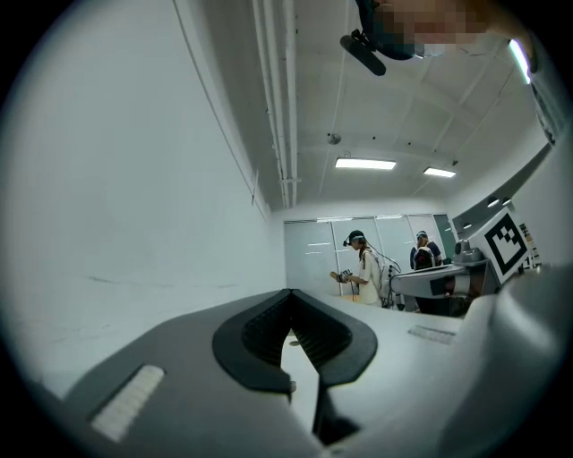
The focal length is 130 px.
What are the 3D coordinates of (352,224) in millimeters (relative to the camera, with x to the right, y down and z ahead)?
(1483, -66, 2922)

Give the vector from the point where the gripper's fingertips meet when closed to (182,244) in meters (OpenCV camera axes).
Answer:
(-0.483, 0.027, 0.413)

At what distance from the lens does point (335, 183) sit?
3.262 m

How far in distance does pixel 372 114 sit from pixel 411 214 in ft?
9.038

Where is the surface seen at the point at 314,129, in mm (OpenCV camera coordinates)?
(511, -1828, 2188)

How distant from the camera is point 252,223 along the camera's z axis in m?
1.594

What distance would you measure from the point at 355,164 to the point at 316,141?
949 mm

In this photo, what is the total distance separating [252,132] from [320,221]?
2165 millimetres

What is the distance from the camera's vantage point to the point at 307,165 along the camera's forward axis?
292.6 cm

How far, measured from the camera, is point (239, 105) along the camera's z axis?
119.1cm

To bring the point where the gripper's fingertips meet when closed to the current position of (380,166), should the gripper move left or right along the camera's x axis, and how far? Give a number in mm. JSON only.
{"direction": "right", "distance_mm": 1677}

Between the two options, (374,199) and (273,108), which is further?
(374,199)

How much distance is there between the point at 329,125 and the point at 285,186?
143.5 cm

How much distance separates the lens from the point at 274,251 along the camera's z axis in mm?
2676

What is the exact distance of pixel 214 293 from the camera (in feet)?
2.362

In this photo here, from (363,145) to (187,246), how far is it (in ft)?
11.255

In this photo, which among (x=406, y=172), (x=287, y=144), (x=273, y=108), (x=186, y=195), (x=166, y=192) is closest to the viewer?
(x=166, y=192)

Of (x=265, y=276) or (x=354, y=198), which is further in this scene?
(x=354, y=198)

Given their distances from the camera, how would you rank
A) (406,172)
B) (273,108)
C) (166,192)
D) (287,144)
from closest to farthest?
(166,192), (273,108), (287,144), (406,172)

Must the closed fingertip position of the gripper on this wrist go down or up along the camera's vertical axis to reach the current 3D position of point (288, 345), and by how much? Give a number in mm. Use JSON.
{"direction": "down", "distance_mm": 602}

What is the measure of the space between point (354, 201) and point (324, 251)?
4.902ft

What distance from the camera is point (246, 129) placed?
4.873 feet

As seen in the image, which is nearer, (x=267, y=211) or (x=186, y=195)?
(x=186, y=195)

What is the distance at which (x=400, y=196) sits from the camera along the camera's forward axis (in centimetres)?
316.3

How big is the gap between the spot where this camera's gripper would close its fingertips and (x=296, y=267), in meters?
2.619

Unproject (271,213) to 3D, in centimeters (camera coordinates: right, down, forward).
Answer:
(-34.7, -30.6, 300.4)

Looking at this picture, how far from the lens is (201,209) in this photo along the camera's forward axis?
68.7 centimetres
